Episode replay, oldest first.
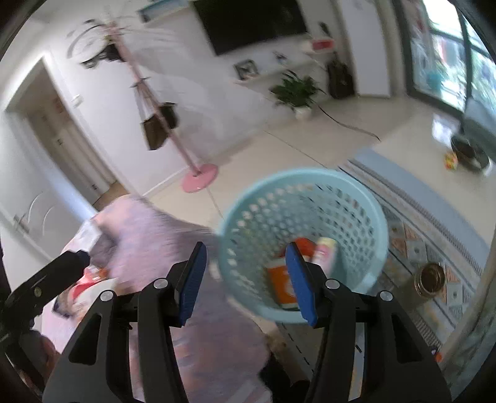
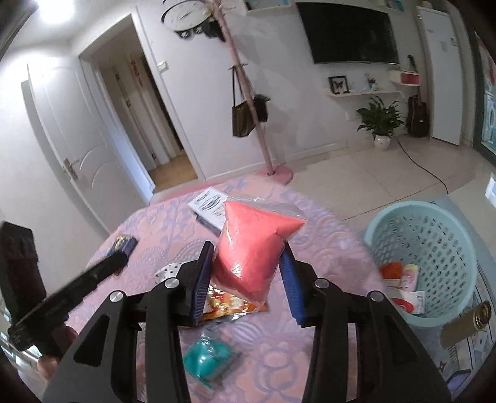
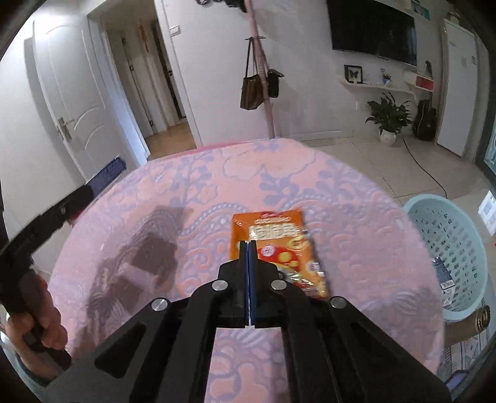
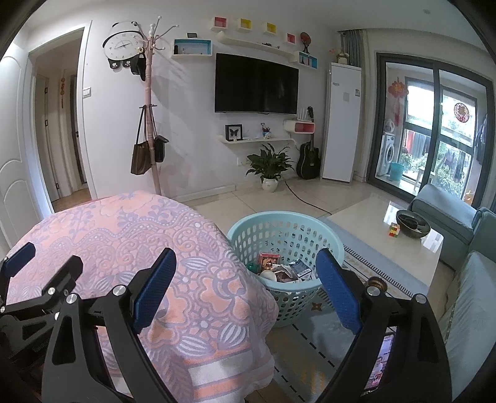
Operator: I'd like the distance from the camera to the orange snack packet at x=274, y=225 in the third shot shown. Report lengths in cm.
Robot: Its depth is about 18.9 cm.
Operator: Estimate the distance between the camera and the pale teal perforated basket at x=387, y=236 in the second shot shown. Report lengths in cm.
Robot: 34.4 cm from the camera.
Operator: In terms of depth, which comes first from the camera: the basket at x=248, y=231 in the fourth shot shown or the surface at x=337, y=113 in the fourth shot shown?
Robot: The basket at x=248, y=231 in the fourth shot shown.
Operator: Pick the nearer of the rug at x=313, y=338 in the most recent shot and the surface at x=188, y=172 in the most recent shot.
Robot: The rug at x=313, y=338 in the most recent shot is in front.
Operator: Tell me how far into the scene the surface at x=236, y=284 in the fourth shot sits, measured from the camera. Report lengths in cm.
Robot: Close to 22.0 cm.
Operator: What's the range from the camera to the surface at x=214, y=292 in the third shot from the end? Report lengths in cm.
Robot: 20.7 cm or so.
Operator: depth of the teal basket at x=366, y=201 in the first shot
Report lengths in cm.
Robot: 26.4 cm.
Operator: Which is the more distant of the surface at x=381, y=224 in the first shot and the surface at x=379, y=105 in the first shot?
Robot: The surface at x=379, y=105 in the first shot is deeper.
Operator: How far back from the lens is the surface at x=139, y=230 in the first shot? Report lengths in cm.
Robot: Looks like 26.2 cm.
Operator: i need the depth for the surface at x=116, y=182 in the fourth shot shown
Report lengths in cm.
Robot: It's 152.7 cm away.
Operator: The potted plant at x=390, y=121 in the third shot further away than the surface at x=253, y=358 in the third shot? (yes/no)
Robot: yes
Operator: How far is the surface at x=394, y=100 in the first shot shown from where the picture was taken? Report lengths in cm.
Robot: About 161.1 cm.
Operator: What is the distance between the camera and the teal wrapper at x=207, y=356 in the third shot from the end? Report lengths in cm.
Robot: Maybe 13.2 cm.
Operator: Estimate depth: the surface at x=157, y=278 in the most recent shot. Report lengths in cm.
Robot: It's 8.0 cm away.
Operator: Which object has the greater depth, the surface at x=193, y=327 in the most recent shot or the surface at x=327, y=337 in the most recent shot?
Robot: The surface at x=327, y=337 in the most recent shot, it's more distant.
